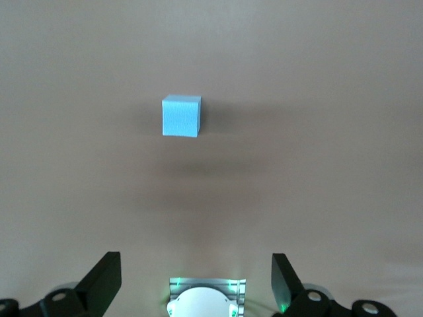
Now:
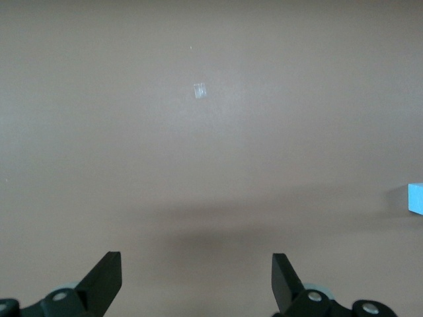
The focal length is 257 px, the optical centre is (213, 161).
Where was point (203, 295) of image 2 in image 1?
[201, 222]
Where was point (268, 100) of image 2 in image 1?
out of view
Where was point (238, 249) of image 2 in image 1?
[239, 180]
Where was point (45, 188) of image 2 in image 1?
[18, 109]
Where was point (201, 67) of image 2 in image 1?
out of view
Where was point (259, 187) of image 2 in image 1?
[268, 115]
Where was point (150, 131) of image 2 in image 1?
[136, 39]
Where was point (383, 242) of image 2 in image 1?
[395, 178]
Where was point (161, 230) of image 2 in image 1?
[156, 158]
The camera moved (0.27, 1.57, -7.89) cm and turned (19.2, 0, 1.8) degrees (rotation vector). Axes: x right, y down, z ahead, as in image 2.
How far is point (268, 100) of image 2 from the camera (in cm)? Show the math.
Match in image 1: out of view, so can't triangulate
Depth by eye ≈ 54.3 cm
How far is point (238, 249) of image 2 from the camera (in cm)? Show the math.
Match in image 1: (239, 180)
Lens distortion: small
Corrected for the turn = (239, 180) rotated by (-19.2, 0, -1.8) degrees = (243, 271)
Shift in y = 271 − 249 = 22 px
Pixels from centre = 271 − 161 = 110 px
Depth = (focal length × move down − pixels from centre × move ahead) / shift = (257 × 1.57 − 110 × (-7.89)) / 22 = (403.49 − (-867.9)) / 22 = 1271.39 / 22 = 57.8 cm
